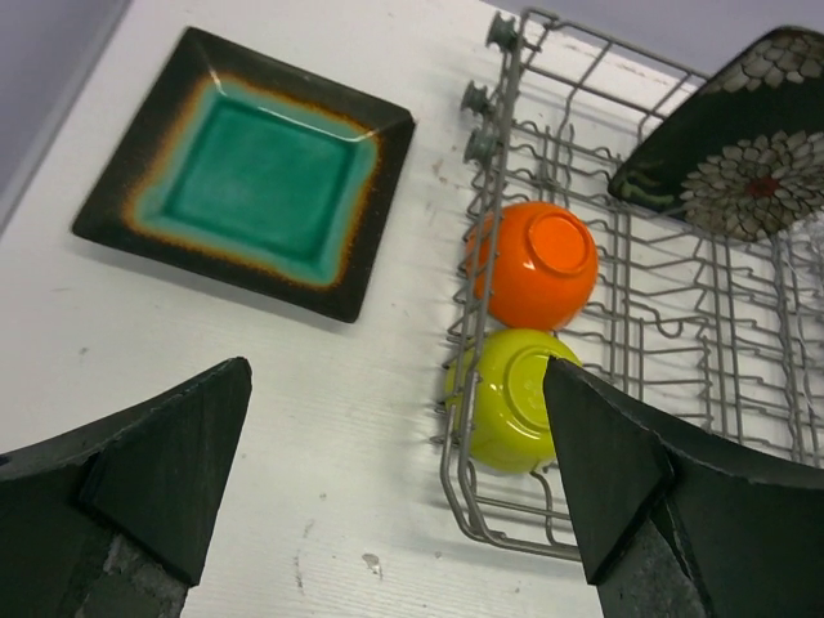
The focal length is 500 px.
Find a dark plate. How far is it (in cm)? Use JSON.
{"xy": [252, 170], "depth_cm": 40.4}
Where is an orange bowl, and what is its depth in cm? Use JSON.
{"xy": [545, 276], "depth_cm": 38.6}
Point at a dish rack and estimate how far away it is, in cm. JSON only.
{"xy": [702, 325], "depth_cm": 48.1}
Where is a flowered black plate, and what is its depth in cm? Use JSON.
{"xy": [734, 164], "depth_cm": 44.3}
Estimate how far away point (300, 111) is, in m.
0.43
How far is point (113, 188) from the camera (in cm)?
36.1
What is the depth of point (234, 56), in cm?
42.7
